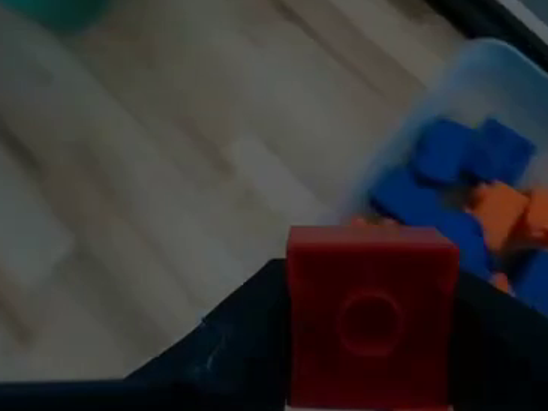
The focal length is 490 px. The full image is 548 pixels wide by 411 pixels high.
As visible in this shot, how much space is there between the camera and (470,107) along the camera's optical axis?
25.9 cm

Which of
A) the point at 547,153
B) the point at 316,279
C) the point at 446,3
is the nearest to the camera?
the point at 316,279

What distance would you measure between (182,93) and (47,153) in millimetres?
89

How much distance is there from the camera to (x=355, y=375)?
90 mm

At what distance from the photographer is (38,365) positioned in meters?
0.291

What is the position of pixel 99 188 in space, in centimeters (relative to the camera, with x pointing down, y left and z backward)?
(-1.0, 10.2, -29.9)

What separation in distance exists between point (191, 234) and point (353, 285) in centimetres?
21.0

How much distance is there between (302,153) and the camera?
0.285m

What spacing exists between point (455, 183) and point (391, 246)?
0.192 m

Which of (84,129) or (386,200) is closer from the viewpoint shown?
(386,200)

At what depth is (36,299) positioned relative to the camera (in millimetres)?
296

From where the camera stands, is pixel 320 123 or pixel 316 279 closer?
pixel 316 279

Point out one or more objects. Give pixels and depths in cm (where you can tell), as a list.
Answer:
- red block (371, 306): 8.8 cm
- clear bin (541, 210)

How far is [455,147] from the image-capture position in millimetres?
241

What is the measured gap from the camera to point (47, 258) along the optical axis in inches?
11.74

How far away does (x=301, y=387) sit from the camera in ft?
0.298

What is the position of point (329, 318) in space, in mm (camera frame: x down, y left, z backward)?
(21, -10, -89)

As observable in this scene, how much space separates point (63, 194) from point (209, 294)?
4.20 inches
